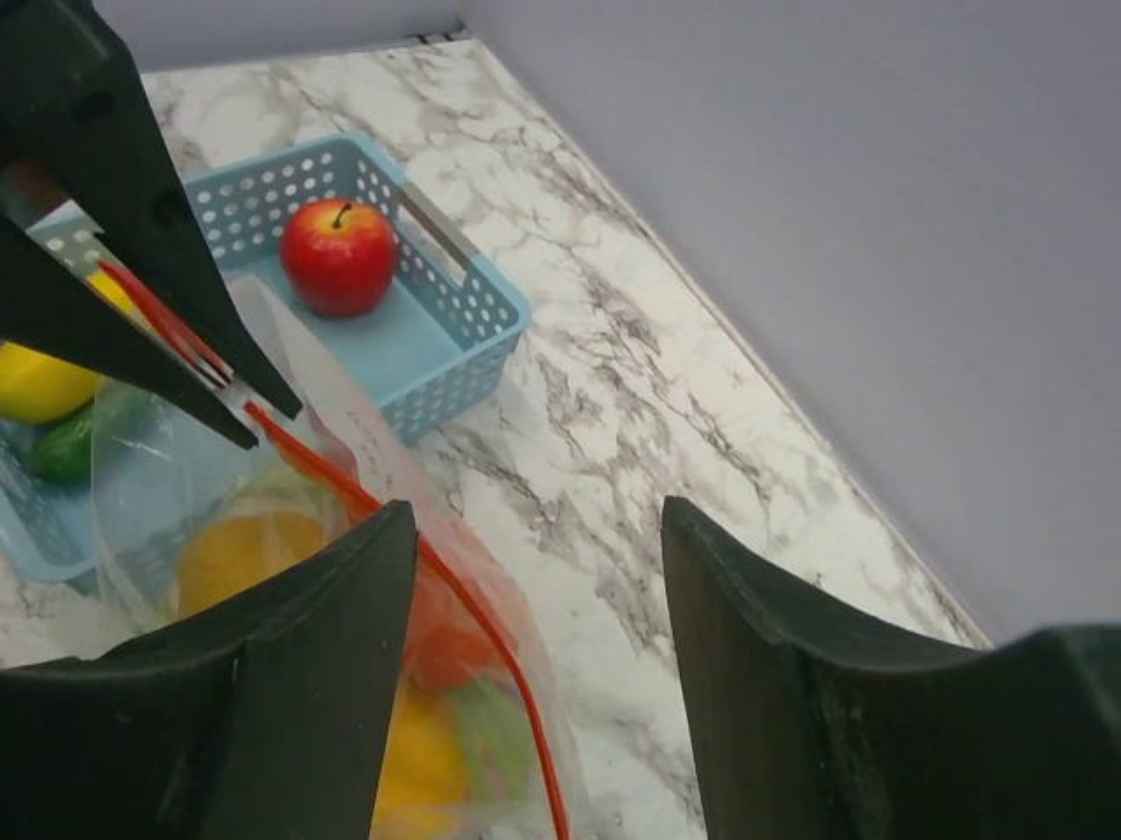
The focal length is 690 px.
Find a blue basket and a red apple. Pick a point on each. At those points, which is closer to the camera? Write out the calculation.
Blue basket: at (430, 350), depth ≈ 50.7 cm
Red apple: at (337, 244), depth ≈ 45.5 cm
Comparison: 45.5 < 50.7
Closer to the camera: red apple
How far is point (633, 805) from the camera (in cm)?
37.9
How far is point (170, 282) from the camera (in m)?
0.154
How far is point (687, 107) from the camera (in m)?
0.561
